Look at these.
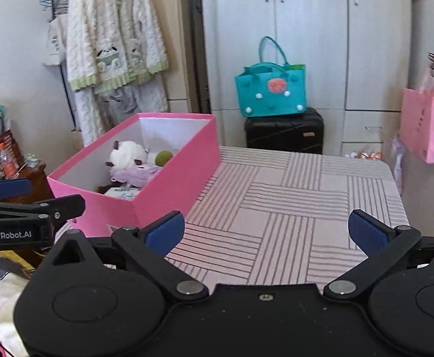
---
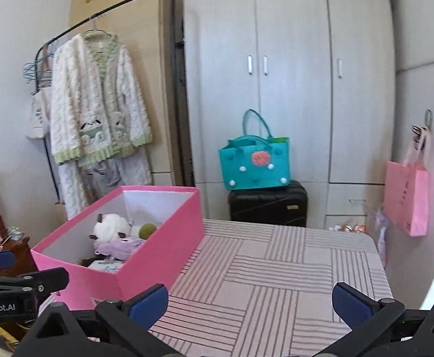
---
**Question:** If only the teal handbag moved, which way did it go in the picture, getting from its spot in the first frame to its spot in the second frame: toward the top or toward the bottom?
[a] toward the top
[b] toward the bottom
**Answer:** b

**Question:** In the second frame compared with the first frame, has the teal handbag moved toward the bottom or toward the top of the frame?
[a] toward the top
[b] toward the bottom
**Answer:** b

